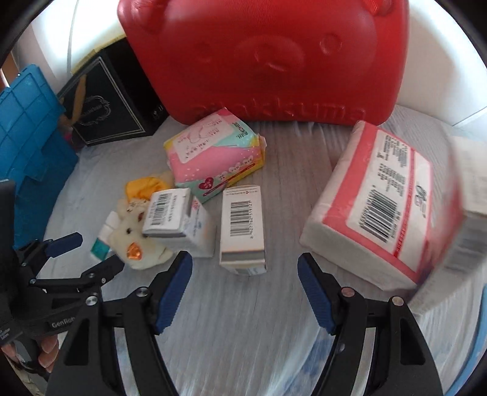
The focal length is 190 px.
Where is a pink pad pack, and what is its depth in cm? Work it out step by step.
Position in the image: (213, 158)
Opposite edges: (174, 179), (251, 129)
Size in the image = sqrt((251 - 174)^2 + (179 - 129)^2) = 92 px
Physical size ≈ 7.6 cm
Depth = focal length * physical size / size in the image = 190 * 7.6 / 92 = 15.7 cm
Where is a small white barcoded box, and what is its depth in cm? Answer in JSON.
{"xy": [242, 228], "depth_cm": 12.4}
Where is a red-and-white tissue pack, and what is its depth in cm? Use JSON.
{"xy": [380, 198], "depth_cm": 9.1}
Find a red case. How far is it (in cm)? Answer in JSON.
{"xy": [274, 55], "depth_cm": 11.2}
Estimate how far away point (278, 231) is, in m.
0.148
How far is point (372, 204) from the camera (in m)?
0.090
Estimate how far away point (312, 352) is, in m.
0.097
